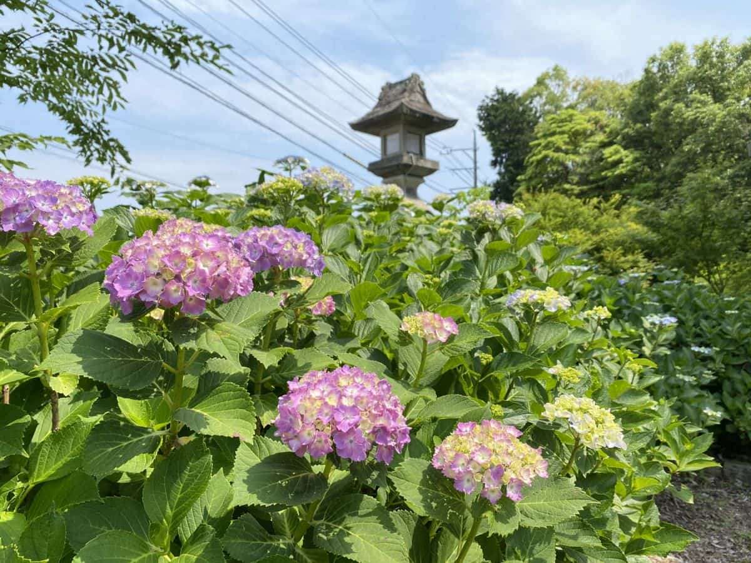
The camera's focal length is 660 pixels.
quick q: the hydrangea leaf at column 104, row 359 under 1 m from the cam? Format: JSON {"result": true}
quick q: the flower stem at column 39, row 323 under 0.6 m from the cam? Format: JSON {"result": false}
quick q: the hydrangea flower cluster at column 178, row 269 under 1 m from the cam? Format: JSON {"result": true}
